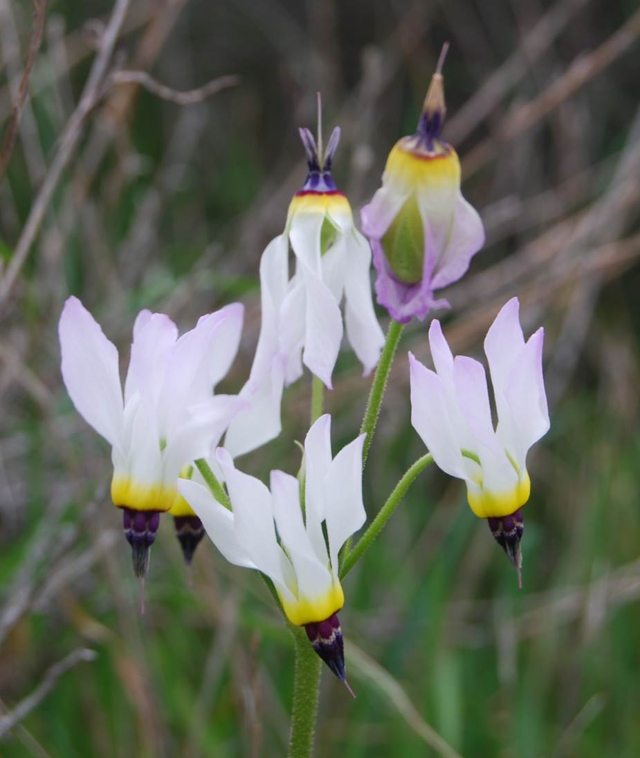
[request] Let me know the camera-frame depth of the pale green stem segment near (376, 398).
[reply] Roughly 13.9 centimetres
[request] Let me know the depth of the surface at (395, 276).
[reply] Roughly 13.5 centimetres
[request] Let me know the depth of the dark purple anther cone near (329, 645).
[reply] Roughly 13.3 centimetres
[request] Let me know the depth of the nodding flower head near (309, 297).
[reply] Roughly 14.2 centimetres
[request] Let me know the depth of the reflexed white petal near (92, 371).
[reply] Roughly 13.9 centimetres
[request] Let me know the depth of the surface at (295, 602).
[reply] Roughly 13.4 centimetres
